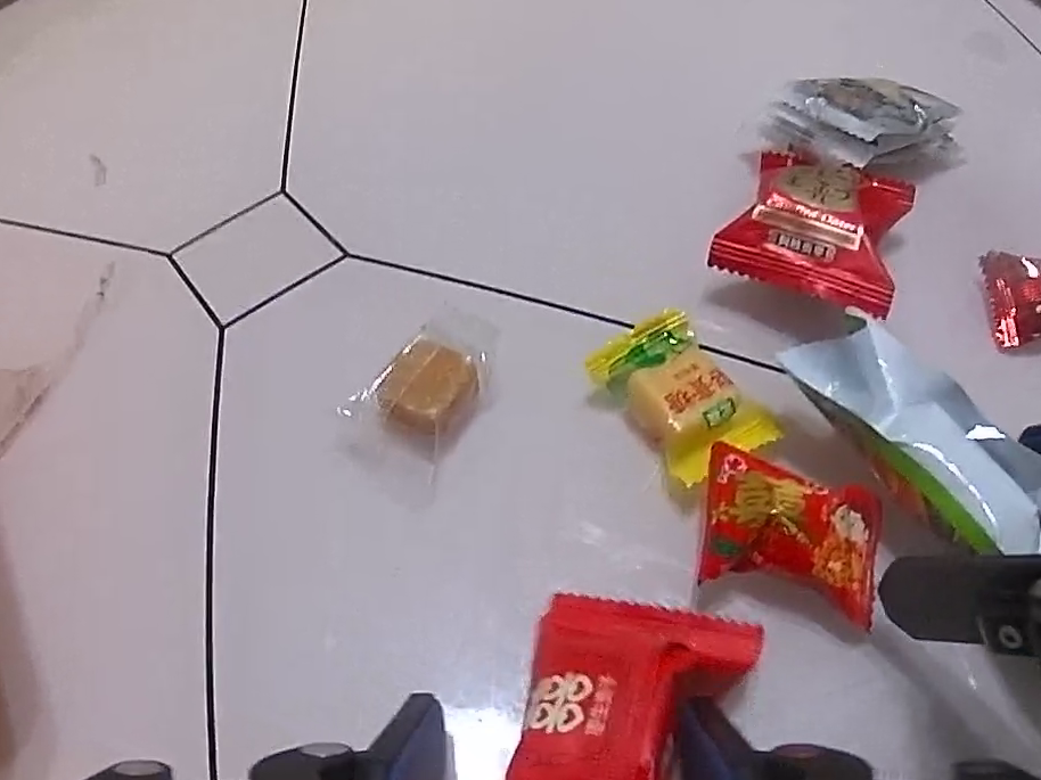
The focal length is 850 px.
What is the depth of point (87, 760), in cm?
17.0
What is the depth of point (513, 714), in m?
0.180
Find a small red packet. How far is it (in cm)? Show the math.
Position in the image: (771, 518)
Opposite edges: (705, 511), (874, 558)
Size in pixels = sqrt((874 - 705)**2 + (558 - 511)**2) = 175 px
True size ~ 4.0 cm
Distance = focal length * true size / size in pixels = 850 * 4.0 / 175 = 19.4 cm
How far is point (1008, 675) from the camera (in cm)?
18.6
